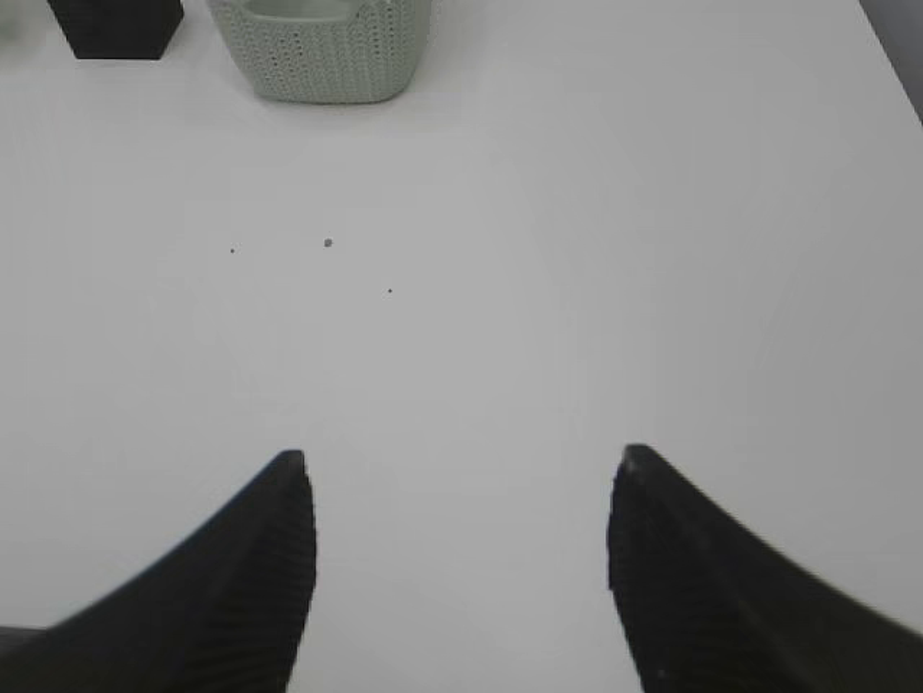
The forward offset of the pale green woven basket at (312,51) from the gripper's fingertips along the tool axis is 42.6 centimeters.
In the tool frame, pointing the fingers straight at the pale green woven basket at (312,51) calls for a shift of 9.2 centimeters left and 3.8 centimeters up.
